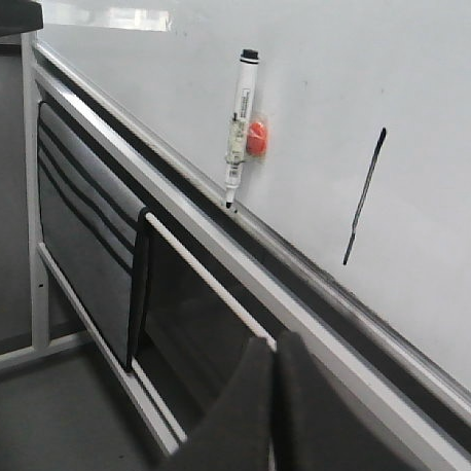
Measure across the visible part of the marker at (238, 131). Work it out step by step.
Real span ≈ 13.6 cm
Edge pixels: (227, 208), (251, 49)
Apparent span = √((251 − 227)² + (208 − 49)²) = 161 px
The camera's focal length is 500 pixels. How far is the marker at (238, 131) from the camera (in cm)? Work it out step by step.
Distance from the camera = focal length × real span ÷ apparent span = 500 × 13.6 ÷ 161 = 42.2 cm
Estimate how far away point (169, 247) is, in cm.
62.1
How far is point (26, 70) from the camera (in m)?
0.891
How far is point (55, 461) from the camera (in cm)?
111.8
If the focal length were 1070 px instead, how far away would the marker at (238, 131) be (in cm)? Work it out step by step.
Distance from the camera = focal length × real span ÷ apparent span = 1070 × 13.6 ÷ 161 = 90.4 cm
